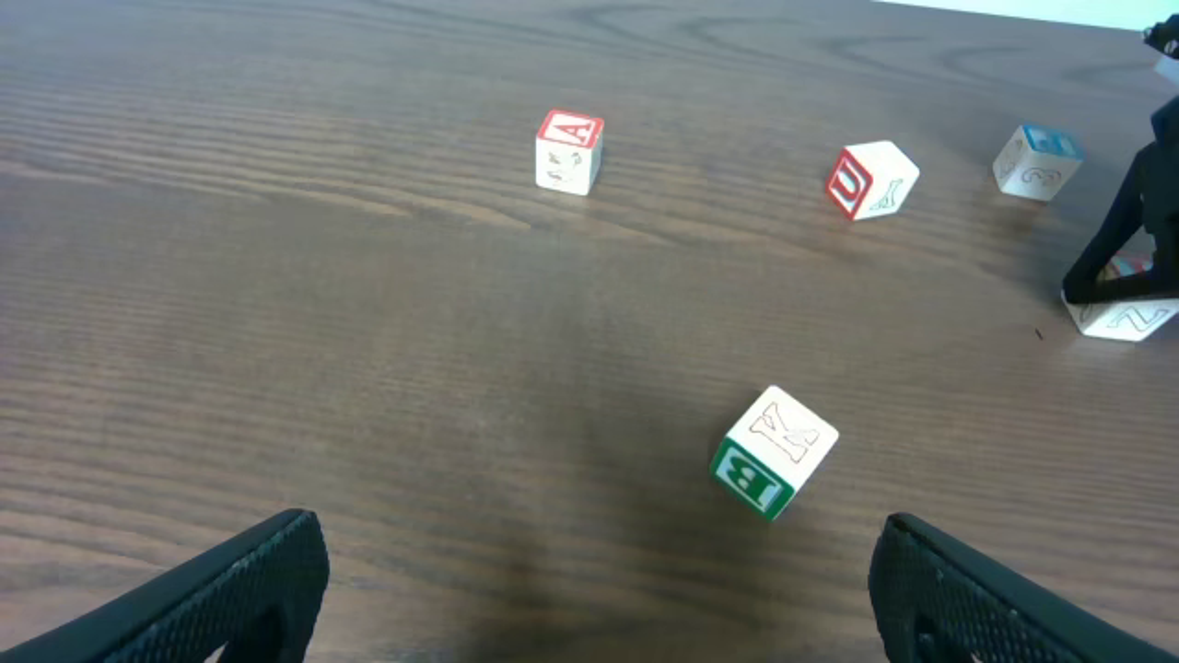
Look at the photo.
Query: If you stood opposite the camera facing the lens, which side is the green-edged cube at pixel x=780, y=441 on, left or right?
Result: left
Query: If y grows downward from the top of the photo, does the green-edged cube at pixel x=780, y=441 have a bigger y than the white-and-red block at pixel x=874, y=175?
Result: yes
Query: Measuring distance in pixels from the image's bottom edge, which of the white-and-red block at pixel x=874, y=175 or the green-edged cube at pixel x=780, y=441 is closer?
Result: the green-edged cube
